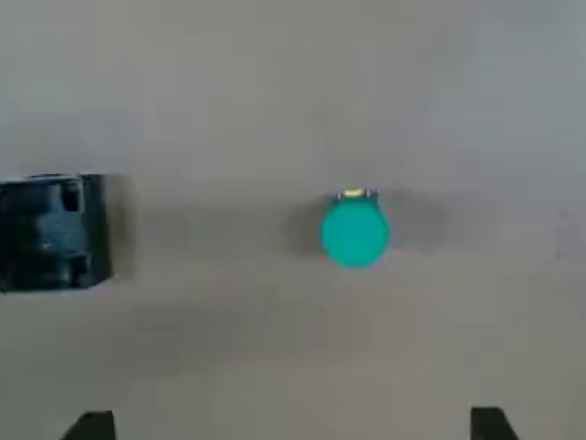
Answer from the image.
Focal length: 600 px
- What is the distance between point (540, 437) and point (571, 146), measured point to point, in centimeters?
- About 20.0 cm apart.
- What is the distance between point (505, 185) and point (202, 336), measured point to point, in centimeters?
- About 23.6 cm apart.
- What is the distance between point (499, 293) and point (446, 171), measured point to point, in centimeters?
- About 9.0 cm apart.
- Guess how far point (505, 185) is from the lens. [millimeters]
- Its depth is about 394 mm.
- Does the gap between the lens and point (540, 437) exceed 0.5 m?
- no
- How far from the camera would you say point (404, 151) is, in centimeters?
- Depth: 40.1 cm.
